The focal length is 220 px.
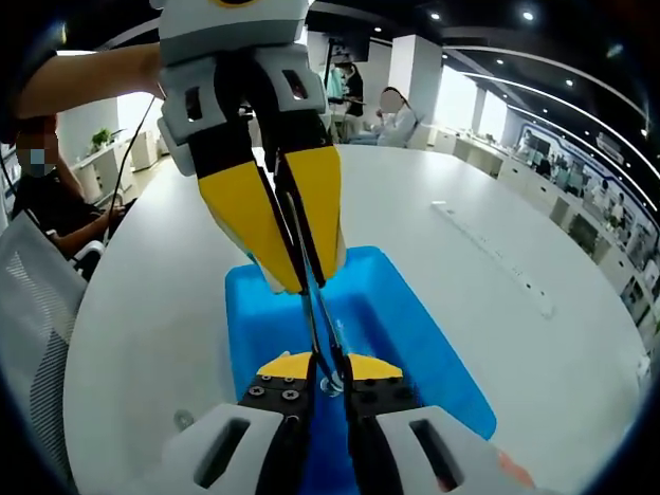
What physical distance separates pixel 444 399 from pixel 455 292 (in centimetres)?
13.8

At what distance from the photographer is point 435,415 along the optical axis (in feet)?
0.16

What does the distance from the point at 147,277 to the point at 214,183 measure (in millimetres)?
219

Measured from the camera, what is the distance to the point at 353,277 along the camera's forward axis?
0.19 m

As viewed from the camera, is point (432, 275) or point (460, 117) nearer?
point (432, 275)

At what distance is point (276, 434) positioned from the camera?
0.04m

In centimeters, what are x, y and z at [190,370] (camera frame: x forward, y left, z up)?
(12.7, 10.7, -9.3)

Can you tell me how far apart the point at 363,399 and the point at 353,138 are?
241.2 cm

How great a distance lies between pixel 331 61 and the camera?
4.440 ft

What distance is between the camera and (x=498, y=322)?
0.18 metres

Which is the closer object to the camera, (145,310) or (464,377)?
(464,377)

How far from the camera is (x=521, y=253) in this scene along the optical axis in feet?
0.98

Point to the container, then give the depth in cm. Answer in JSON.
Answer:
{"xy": [424, 333], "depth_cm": 12.9}

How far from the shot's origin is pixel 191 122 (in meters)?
0.07

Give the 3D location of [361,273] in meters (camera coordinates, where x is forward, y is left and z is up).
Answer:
(0.188, -0.026, -0.022)

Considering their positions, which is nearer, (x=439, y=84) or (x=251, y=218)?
(x=251, y=218)

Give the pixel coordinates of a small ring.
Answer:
[331, 387]

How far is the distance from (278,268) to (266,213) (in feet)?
0.06

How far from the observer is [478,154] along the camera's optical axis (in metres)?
2.30
